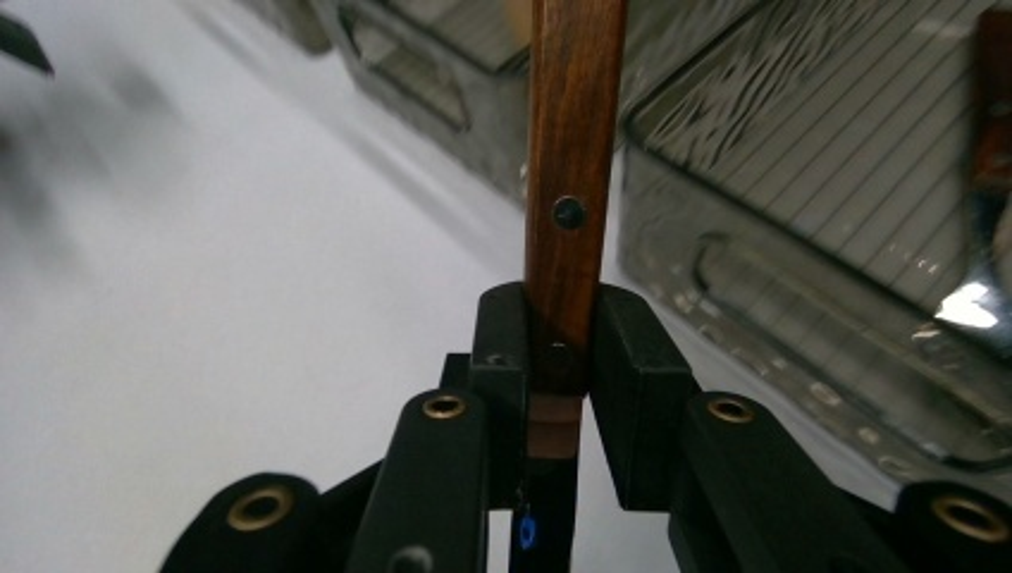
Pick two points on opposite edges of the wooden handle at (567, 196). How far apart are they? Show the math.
Actual size ≈ 1.2 cm
Endpoints: (529, 193), (605, 199)
Size in pixels = √((605 - 529)² + (199 - 193)²) = 76 px
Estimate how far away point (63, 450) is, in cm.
21.3
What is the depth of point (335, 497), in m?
0.064
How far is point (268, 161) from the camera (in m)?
0.272
